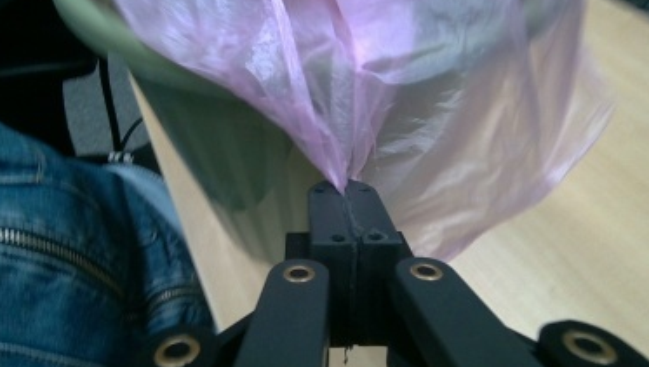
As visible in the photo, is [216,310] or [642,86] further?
[642,86]

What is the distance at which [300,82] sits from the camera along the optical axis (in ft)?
0.308

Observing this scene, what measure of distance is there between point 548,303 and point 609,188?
0.132 metres

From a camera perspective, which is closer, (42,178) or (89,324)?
(89,324)

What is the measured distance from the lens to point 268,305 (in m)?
0.061

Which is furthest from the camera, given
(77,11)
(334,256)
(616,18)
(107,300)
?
(616,18)

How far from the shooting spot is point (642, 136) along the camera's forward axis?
36.7 cm

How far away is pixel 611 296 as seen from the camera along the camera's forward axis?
0.273m

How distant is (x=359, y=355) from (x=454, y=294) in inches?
8.05

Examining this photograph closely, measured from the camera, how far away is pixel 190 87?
9.9 cm

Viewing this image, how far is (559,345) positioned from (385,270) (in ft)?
0.105

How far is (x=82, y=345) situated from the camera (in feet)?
0.670

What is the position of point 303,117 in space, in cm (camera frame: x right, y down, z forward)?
(-0.5, -1.7, 9.5)

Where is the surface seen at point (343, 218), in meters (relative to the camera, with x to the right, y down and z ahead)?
(0.004, 0.008, 0.089)

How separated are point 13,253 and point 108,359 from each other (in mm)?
82

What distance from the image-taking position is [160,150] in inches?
13.33

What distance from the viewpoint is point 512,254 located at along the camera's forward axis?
0.289m

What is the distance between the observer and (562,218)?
0.309m

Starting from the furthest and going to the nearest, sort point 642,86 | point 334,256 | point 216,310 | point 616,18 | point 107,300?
point 616,18 → point 642,86 → point 216,310 → point 107,300 → point 334,256

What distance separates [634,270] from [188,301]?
0.329 meters

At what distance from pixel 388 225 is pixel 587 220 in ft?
0.977

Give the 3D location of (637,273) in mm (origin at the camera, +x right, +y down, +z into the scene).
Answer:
(227, 66, 284)
